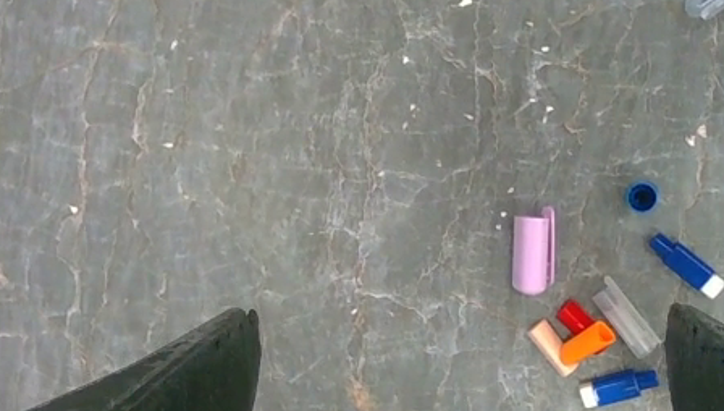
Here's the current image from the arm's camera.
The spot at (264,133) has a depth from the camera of 0.42 meters.
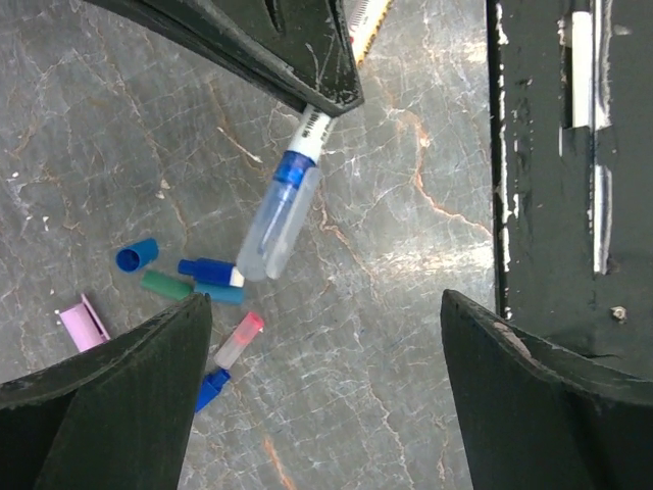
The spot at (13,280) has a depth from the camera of 0.28 meters.
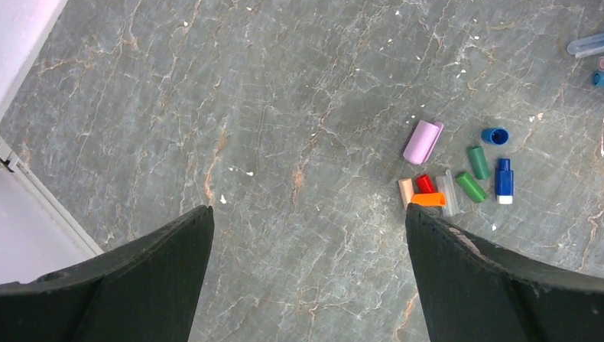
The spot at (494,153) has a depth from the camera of 0.30 meters.
